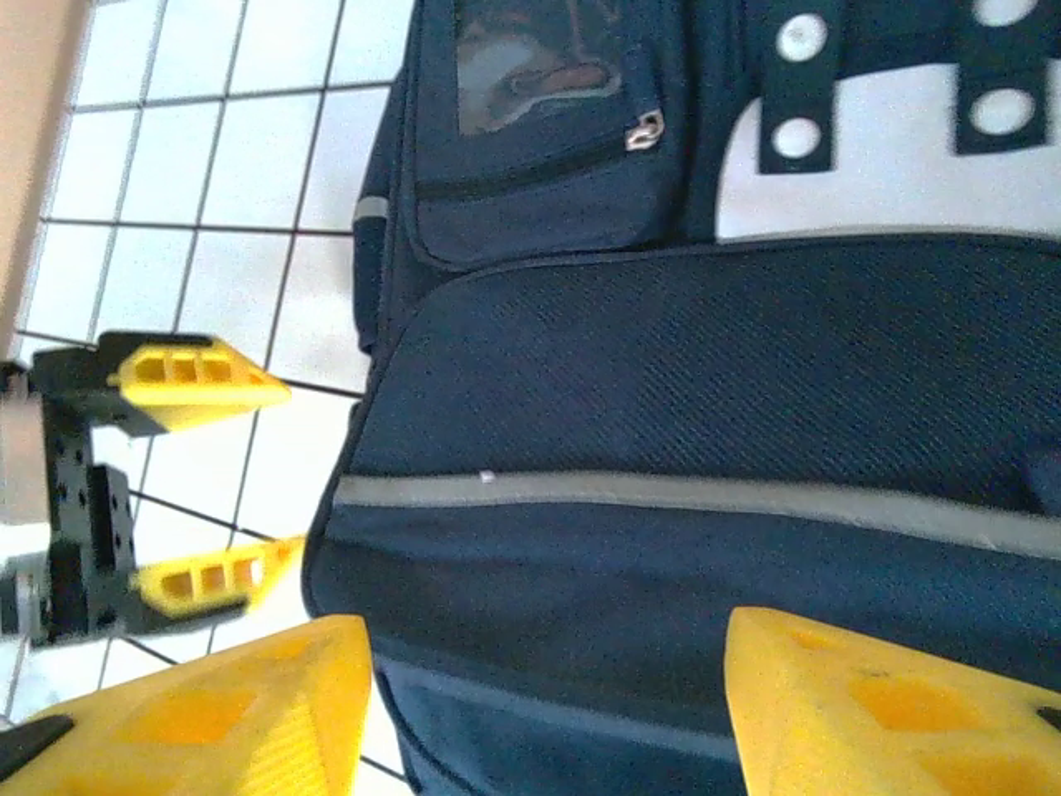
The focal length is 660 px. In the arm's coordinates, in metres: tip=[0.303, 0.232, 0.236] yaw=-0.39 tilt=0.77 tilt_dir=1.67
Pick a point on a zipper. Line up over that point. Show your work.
Zipper: at (642, 133)
Spot straight below the gripper: (675, 595)
Error right in the picture: about -0.014 m
Error up in the picture: about 0.164 m
Picture right, in the arm's axes = (cos(yaw), sin(yaw)) = (cos(-0.39), sin(-0.39)) = (0.925, -0.380)
Picture up, in the arm's axes = (-sin(yaw), cos(yaw)) = (0.380, 0.925)
Move = error right * picture right + error up * picture up = -0.014 * (0.925, -0.380) + 0.164 * (0.380, 0.925) = (0.049, 0.157) m
New position = tip + move = (0.303, 0.232) + (0.049, 0.157) = (0.352, 0.389) m
Distance to move = sqrt(0.049^2 + 0.157^2) = 0.164 m
Already lined up (within 0.02 m)? 0.164 >= 0.02, so no
